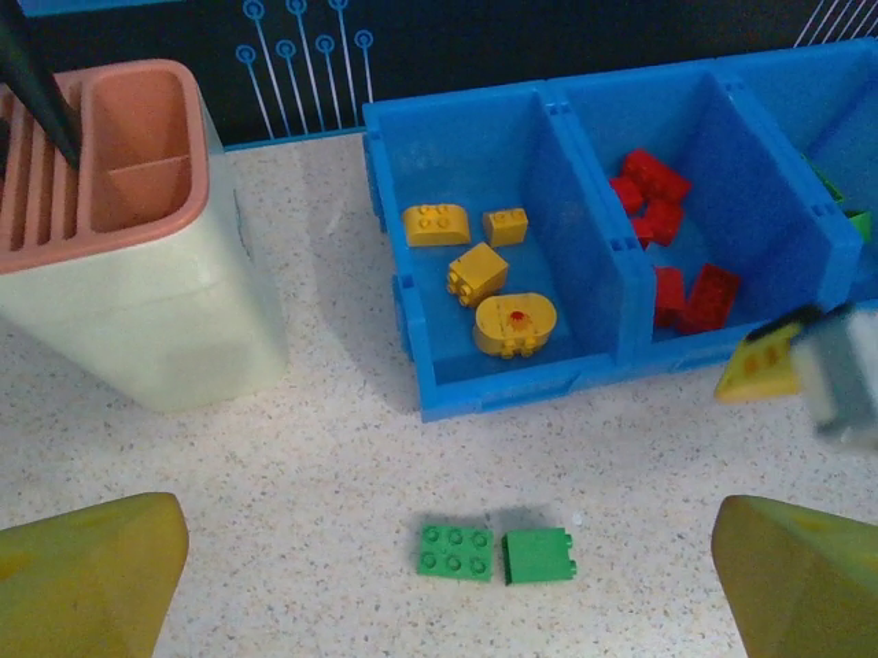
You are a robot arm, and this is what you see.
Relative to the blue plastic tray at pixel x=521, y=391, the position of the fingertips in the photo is lower.
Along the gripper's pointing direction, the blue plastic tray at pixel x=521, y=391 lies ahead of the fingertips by 248 mm.
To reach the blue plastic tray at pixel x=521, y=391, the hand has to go right.
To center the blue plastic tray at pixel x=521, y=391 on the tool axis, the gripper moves 52 mm right and 137 mm down.
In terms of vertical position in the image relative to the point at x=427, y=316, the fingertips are further down.
